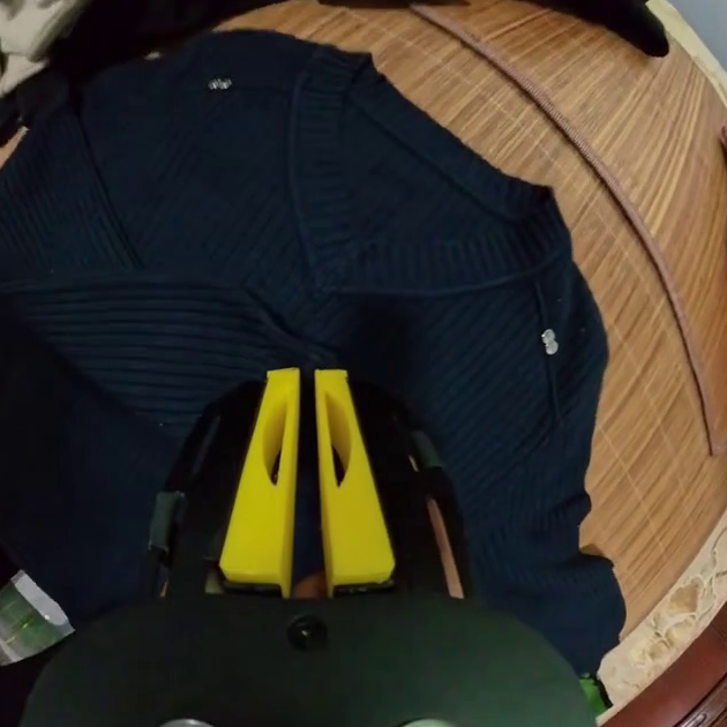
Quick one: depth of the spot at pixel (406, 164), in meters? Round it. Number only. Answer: 0.25
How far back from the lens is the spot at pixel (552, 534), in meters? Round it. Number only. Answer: 0.31
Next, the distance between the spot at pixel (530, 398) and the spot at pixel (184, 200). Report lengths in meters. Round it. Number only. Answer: 0.36
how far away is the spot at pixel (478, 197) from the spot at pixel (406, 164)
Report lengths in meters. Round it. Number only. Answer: 0.07
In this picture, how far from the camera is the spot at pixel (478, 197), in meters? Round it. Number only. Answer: 0.26
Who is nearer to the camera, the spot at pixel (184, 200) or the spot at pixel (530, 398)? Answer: spot at pixel (184, 200)
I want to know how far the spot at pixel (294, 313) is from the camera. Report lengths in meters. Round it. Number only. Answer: 0.26
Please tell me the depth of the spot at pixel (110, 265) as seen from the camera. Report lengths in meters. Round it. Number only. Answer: 0.22
